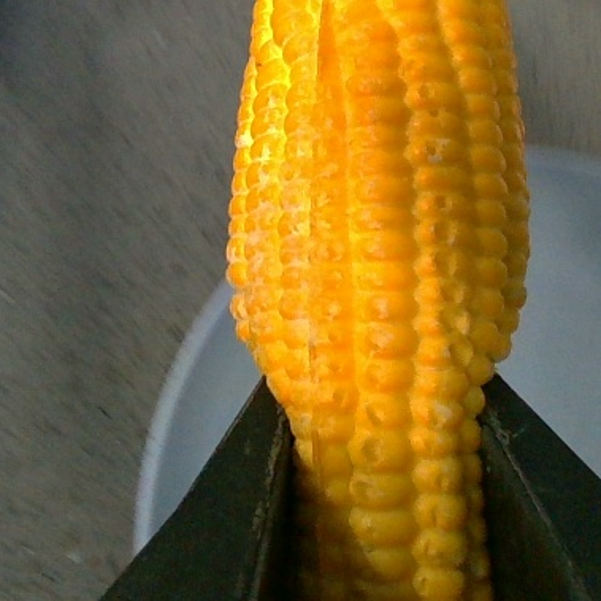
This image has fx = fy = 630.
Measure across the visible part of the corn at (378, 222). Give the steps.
Actual span ≈ 4.3 cm
Edge pixels: (230, 222), (527, 222)
Span in the image = 527 - 230 = 297 px
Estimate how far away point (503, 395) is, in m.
0.084
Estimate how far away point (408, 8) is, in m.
0.089
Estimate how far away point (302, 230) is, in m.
0.081
